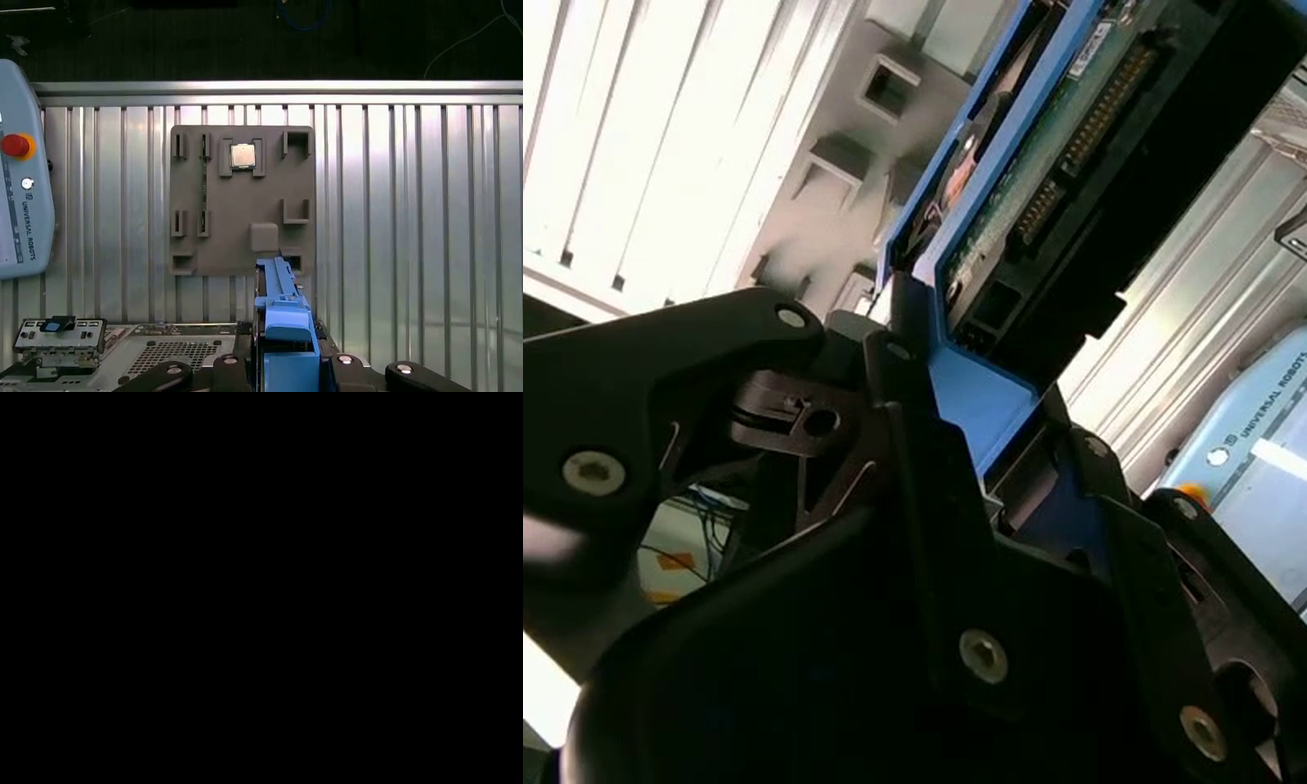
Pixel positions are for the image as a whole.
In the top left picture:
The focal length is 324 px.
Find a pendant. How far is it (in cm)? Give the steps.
Location: (20, 171)
Opposite edges: (27, 80), (27, 275)
Span in the image = 275 - 80 = 195 px
Actual span ~ 26.6 cm
Depth = focal length * actual span / span in the image = 324 * 26.6 / 195 = 44.2 cm
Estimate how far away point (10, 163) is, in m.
0.430
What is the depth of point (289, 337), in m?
0.120
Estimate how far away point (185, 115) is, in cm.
47.2
